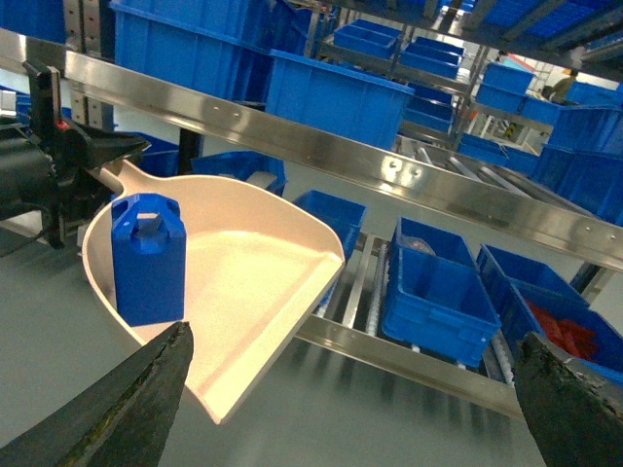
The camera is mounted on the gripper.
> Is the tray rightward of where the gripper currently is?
no
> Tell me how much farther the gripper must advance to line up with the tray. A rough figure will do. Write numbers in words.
twenty-one centimetres
